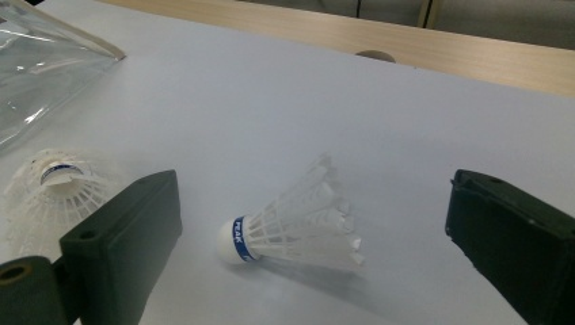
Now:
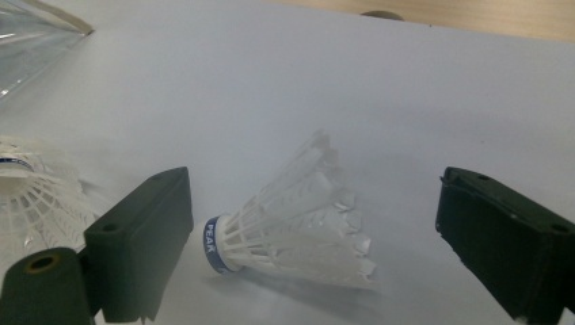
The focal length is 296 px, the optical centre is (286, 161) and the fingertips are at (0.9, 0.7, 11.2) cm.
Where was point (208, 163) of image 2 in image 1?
[230, 174]
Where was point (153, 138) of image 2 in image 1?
[183, 152]
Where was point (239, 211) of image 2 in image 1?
[261, 212]
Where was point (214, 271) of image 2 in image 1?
[240, 258]
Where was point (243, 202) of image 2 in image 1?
[264, 205]
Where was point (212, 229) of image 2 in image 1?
[239, 225]
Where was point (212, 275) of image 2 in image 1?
[236, 262]
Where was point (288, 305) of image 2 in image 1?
[296, 289]
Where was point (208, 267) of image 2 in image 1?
[234, 255]
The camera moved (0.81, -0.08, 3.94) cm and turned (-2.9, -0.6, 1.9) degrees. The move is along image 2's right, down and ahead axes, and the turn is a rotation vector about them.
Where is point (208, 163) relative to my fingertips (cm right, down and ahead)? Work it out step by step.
Same point in image 1: (230, 174)
Lens distortion: small
With the camera's turn undone = (230, 174) rotated by (2.9, 0.6, -1.9) degrees = (233, 161)
Shift in x = 233 - 208 = 25 px
Pixels from centre = 233 - 286 = -53 px
Depth = (focal length * move right - pixels from centre * move ahead) / shift = (296 * 0.81 - (-53) * 3.94) / 25 = (239.76 - (-208.82)) / 25 = 448.58 / 25 = 17.9 cm
Right of the camera = (x - centre x) * depth / focal length = (208 - 286) * 17.9 / 296 = -4.7 cm
Down from the camera = (y - centre y) * depth / focal length = (163 - 161) * 17.9 / 296 = 0.1 cm
Offset = (right, down, depth) - fingertips = (-4.7, 0.1, 17.9) - (0.9, 0.7, 11.2) = (-5.6, -0.6, 6.7) cm
Between the fingers? no
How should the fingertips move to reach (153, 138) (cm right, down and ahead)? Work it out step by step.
Same point in image 1: (183, 152)
Lens distortion: small
With the camera's turn undone = (183, 152) rotated by (2.9, 0.6, -1.9) degrees = (186, 140)
Shift in x = 186 - 153 = 33 px
Pixels from centre = 186 - 286 = -100 px
Depth = (focal length * move right - pixels from centre * move ahead) / shift = (296 * 0.81 - (-100) * 3.94) / 33 = (239.76 - (-394)) / 33 = 633.76 / 33 = 19.2 cm
Right of the camera = (x - centre x) * depth / focal length = (153 - 286) * 19.2 / 296 = -8.6 cm
Down from the camera = (y - centre y) * depth / focal length = (138 - 161) * 19.2 / 296 = -1.5 cm
Offset = (right, down, depth) - fingertips = (-8.6, -1.5, 19.2) - (0.9, 0.7, 11.2) = (-9.5, -2.2, 8.0) cm
Between the fingers? no
